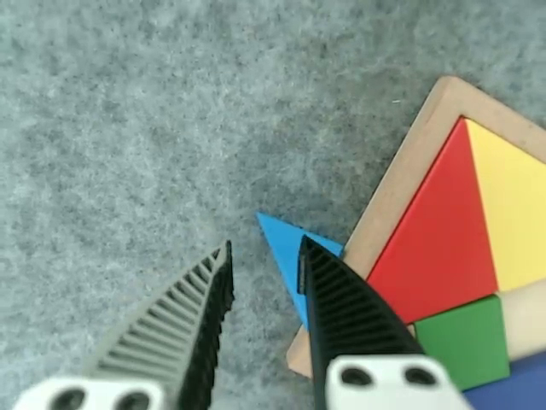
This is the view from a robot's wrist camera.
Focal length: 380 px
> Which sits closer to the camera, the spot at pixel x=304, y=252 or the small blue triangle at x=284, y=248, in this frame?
It's the spot at pixel x=304, y=252.
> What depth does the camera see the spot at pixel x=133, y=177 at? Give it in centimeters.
Close to 13.6 cm.
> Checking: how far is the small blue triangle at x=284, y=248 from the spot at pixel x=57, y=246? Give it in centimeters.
Approximately 8.1 cm.
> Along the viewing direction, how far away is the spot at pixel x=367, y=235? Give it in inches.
Somewhere near 5.4 in.
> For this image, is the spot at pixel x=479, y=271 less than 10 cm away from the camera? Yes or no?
no
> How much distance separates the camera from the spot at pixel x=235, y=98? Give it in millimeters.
Its depth is about 134 mm.
